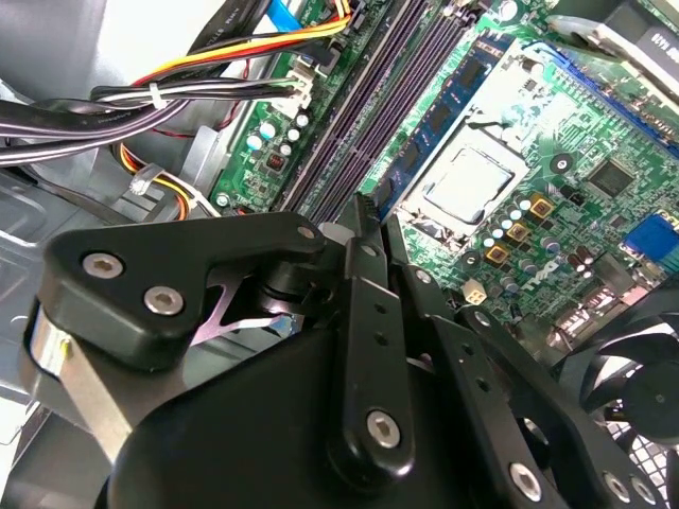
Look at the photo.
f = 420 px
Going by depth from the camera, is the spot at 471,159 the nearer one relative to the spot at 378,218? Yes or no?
No
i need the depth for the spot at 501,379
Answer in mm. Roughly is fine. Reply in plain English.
The camera is 106 mm from the spot at 501,379.
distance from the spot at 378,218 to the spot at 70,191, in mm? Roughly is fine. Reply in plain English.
The distance is about 125 mm.
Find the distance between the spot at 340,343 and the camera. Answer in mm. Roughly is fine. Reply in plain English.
Somewhere near 83 mm.
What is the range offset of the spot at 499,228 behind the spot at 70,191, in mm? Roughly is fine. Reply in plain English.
The spot at 499,228 is farther by 75 mm.
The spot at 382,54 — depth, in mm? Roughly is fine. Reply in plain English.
The camera is 194 mm from the spot at 382,54.
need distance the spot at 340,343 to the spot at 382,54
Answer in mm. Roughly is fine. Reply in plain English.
About 157 mm apart.
